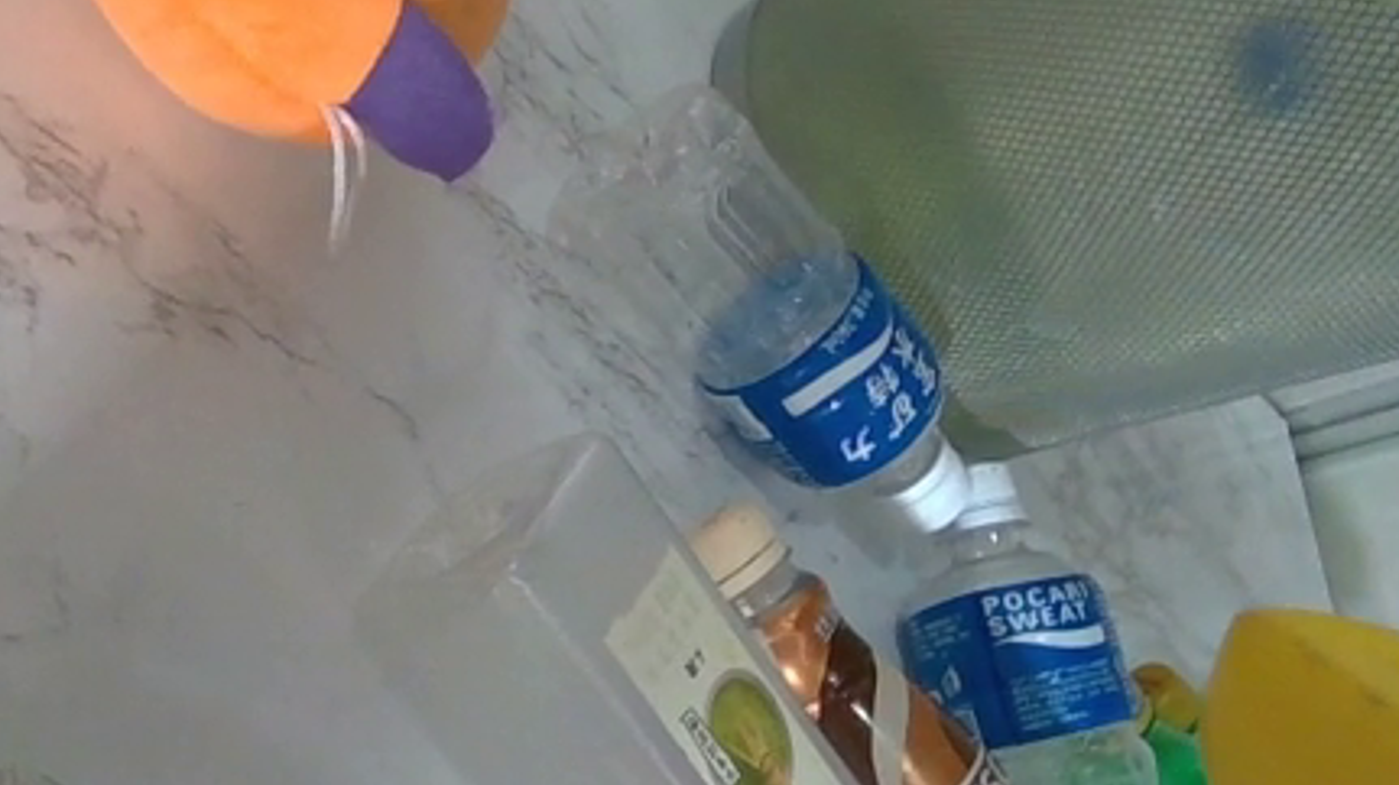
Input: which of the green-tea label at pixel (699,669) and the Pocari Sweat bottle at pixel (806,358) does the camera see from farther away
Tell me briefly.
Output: The Pocari Sweat bottle is farther.
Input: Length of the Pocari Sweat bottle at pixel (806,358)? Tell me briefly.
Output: Maybe 16.6 centimeters.
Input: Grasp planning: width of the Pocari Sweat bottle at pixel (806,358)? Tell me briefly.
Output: About 6.2 centimeters.
